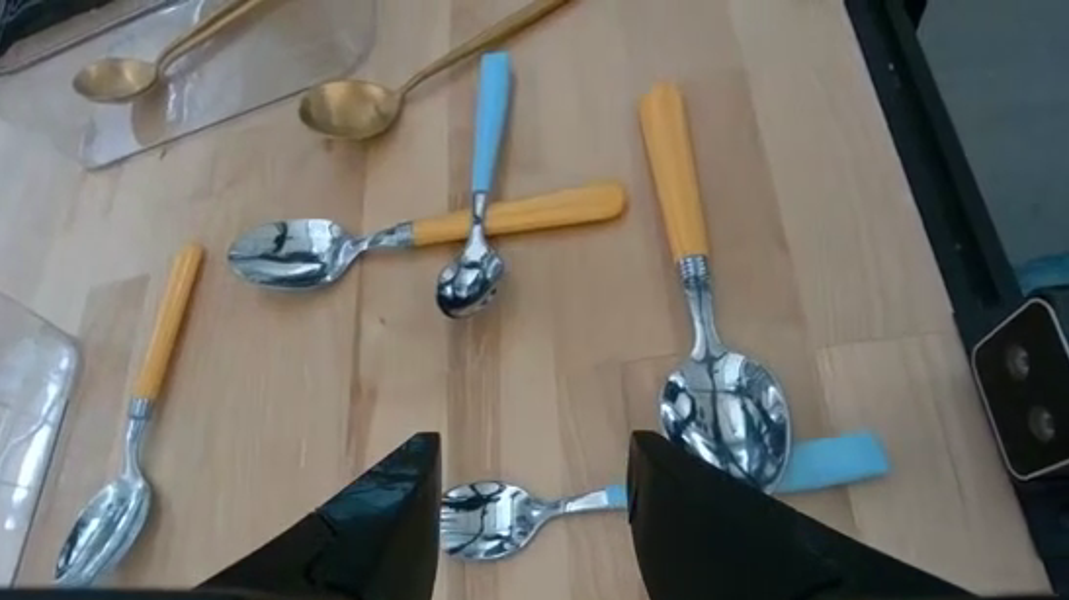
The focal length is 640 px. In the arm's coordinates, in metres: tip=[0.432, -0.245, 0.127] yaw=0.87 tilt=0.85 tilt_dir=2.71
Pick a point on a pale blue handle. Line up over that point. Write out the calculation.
Pale blue handle: at (493, 75)
Going straight down, the gripper lands at: (611, 570)
Error right in the picture: about -0.033 m
Error up in the picture: about 0.238 m
Picture right, in the arm's axes = (cos(yaw), sin(yaw)) = (cos(0.87), sin(0.87)) = (0.645, 0.764)
Picture up, in the arm's axes = (-sin(yaw), cos(yaw)) = (-0.764, 0.645)
Move = error right * picture right + error up * picture up = -0.033 * (0.645, 0.764) + 0.238 * (-0.764, 0.645) = (-0.203, 0.128) m
Goal = tip + move = (0.432, -0.245) + (-0.203, 0.128) = (0.229, -0.117) m
Length of the move = sqrt((-0.203)^2 + 0.128^2) = 0.240 m
Lined up to begin with (within 0.02 m)? 0.240 >= 0.02, so no
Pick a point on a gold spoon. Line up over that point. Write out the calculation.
Gold spoon: at (350, 108)
Going straight down, the gripper lands at: (611, 570)
Error right in the picture: about -0.111 m
Error up in the picture: about 0.237 m
Picture right, in the arm's axes = (cos(yaw), sin(yaw)) = (cos(0.87), sin(0.87)) = (0.645, 0.764)
Picture up, in the arm's axes = (-sin(yaw), cos(yaw)) = (-0.764, 0.645)
Move = error right * picture right + error up * picture up = -0.111 * (0.645, 0.764) + 0.237 * (-0.764, 0.645) = (-0.253, 0.068) m
Goal = tip + move = (0.432, -0.245) + (-0.253, 0.068) = (0.179, -0.177) m
Length of the move = sqrt((-0.253)^2 + 0.068^2) = 0.262 m
Lined up to begin with (within 0.02 m)? 0.262 >= 0.02, so no
